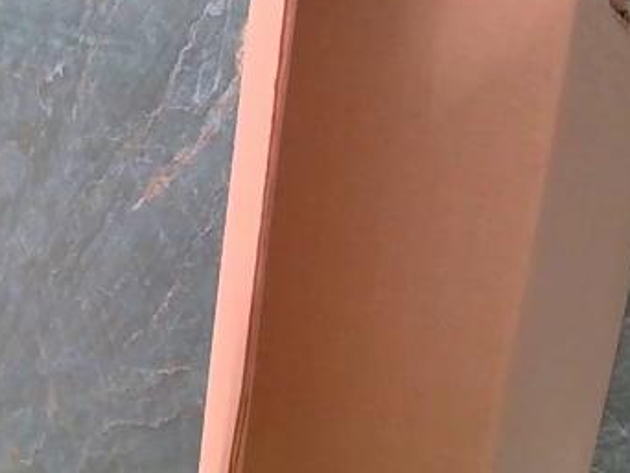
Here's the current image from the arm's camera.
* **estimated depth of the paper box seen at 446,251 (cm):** 10.9
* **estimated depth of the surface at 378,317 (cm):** 10.9
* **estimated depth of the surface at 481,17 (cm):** 10.5
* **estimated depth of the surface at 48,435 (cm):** 40.4
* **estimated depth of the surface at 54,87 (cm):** 40.1
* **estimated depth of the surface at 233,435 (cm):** 8.3
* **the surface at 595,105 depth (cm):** 12.5
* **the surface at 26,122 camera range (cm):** 42.9
